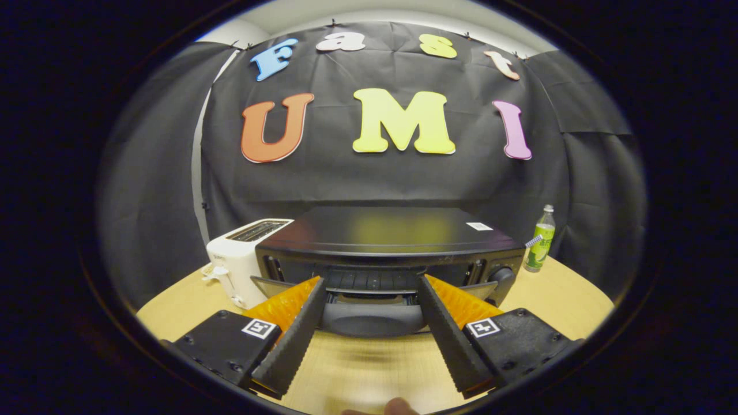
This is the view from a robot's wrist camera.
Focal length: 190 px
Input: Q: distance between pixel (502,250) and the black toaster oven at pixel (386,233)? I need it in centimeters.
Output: Roughly 14 centimeters in a straight line.
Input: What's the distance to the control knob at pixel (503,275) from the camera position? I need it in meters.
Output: That's 0.15 meters.
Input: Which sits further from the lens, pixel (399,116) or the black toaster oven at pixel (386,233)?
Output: Pixel (399,116) is farther.
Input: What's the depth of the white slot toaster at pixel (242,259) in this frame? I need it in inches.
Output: The white slot toaster at pixel (242,259) sits about 8 inches away.
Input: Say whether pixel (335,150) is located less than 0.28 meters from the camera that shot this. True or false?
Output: False
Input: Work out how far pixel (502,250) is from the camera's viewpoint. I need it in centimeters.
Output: That's 16 centimeters.
